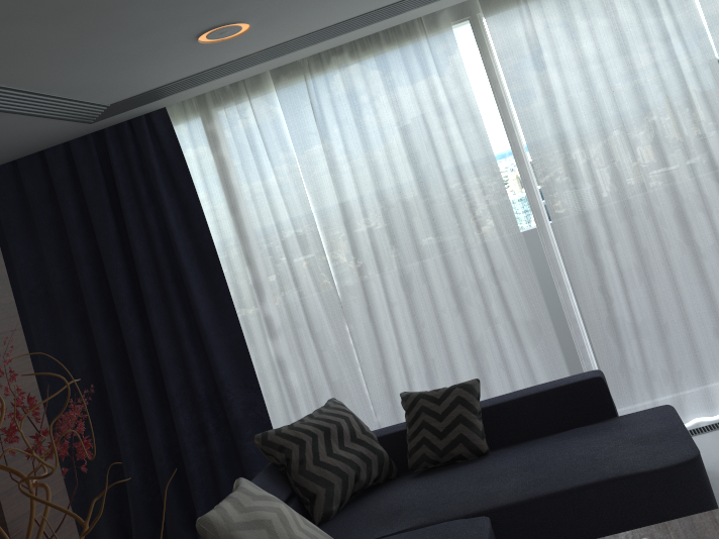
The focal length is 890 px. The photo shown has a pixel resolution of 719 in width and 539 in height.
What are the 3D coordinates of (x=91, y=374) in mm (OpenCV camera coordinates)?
(-1601, 619, 5516)

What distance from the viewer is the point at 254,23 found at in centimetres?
402

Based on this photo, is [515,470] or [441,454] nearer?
[515,470]

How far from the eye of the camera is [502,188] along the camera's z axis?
497 centimetres

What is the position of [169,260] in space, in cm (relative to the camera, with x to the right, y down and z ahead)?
(-113, -6, 537)

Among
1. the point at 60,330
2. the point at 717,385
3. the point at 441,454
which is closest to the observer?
the point at 441,454

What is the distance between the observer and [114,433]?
219 inches

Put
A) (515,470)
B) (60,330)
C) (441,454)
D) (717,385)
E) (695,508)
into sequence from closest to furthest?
(695,508) → (515,470) → (441,454) → (717,385) → (60,330)

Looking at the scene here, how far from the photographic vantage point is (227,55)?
175 inches

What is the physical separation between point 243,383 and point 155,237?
39.3 inches

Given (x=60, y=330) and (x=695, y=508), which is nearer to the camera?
(x=695, y=508)

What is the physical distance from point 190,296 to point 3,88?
1819mm

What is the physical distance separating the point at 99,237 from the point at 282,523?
2.59 metres

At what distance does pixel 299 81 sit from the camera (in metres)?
5.17

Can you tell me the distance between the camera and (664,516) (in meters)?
3.50

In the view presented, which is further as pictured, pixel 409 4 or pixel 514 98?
pixel 514 98

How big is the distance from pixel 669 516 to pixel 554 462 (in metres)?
0.51

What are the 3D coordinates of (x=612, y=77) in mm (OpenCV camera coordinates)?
(1387, -1048, 4763)

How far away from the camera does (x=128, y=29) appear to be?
356cm

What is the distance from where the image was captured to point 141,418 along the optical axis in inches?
217

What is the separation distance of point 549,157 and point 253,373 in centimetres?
210

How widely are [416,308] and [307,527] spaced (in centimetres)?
182

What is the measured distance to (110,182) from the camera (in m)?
5.43
